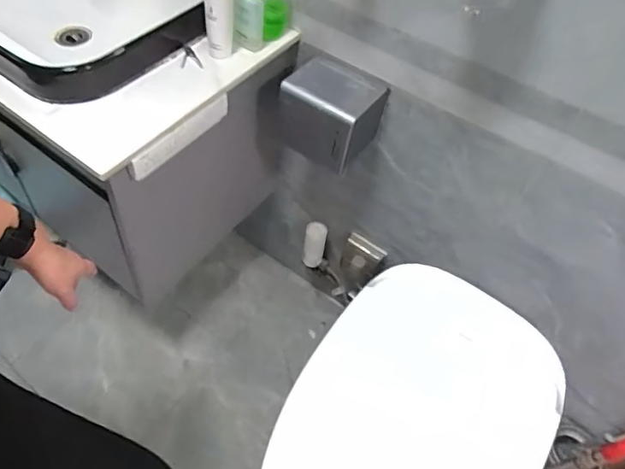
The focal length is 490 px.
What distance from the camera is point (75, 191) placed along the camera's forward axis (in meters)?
0.950

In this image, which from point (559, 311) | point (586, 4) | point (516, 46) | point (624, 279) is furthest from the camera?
point (559, 311)

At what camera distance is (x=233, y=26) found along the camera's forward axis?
0.824m

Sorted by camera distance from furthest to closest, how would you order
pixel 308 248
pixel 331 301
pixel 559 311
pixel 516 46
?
pixel 331 301
pixel 308 248
pixel 559 311
pixel 516 46

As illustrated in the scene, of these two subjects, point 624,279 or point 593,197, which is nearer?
point 593,197

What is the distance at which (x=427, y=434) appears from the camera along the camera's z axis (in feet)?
2.968

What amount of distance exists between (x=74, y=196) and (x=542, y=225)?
894 mm

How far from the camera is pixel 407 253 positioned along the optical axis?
1.153 metres

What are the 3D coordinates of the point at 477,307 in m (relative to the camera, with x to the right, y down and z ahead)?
(0.298, 0.130, 0.951)

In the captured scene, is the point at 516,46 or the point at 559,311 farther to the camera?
the point at 559,311

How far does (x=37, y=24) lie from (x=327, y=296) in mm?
1034

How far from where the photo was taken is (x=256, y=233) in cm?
152.9

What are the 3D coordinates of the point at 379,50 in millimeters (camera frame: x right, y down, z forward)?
(115, -321, 846)

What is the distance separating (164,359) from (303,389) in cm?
55.0

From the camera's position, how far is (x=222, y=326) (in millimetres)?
1423

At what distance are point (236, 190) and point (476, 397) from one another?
60.0 centimetres

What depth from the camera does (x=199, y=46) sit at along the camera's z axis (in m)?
0.831

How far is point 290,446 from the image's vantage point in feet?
2.923

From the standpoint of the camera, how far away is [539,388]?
896 millimetres

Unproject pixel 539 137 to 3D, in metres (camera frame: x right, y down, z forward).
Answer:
(0.346, -0.153, 0.786)

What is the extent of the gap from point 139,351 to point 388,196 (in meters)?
0.773

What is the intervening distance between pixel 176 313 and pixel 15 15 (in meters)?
0.860

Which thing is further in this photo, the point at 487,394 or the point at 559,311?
the point at 559,311
